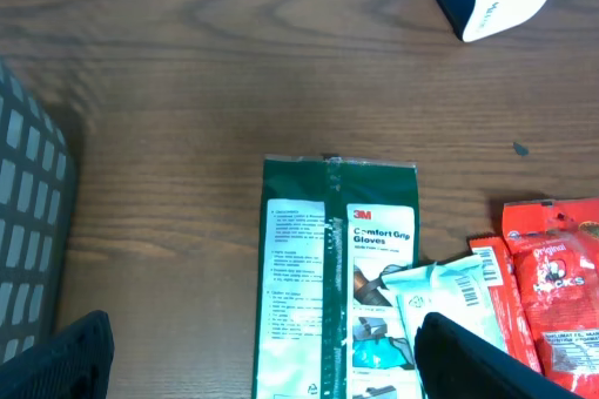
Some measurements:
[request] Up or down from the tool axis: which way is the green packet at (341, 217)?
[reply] down
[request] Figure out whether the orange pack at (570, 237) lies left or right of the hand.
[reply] right
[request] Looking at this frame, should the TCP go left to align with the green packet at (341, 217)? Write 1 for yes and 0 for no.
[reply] 0
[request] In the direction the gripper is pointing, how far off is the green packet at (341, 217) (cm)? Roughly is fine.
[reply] 22
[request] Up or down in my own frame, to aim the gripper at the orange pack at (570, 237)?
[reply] down
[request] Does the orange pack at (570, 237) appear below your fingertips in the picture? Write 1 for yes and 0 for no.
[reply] 0
